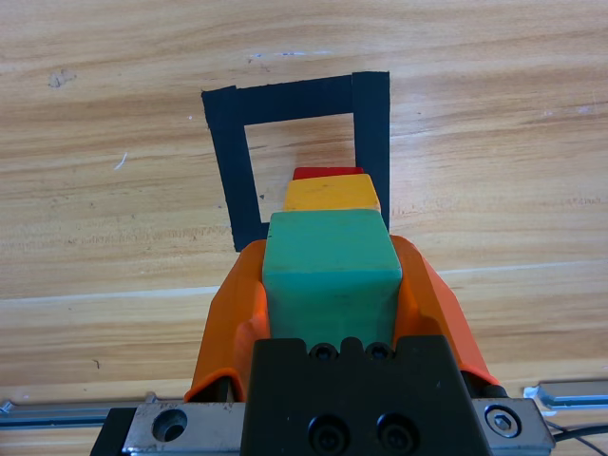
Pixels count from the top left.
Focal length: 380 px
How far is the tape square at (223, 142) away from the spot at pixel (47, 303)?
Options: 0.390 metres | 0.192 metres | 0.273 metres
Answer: 0.192 metres
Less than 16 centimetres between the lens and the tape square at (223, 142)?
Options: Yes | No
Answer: No
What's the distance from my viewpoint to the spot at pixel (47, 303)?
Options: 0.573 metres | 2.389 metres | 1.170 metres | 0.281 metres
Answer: 0.281 metres
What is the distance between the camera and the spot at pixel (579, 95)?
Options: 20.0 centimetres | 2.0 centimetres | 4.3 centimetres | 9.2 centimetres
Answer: 20.0 centimetres
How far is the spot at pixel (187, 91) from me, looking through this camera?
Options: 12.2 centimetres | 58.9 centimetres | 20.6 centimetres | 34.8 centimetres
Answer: 20.6 centimetres
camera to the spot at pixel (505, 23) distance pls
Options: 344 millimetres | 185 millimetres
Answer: 185 millimetres
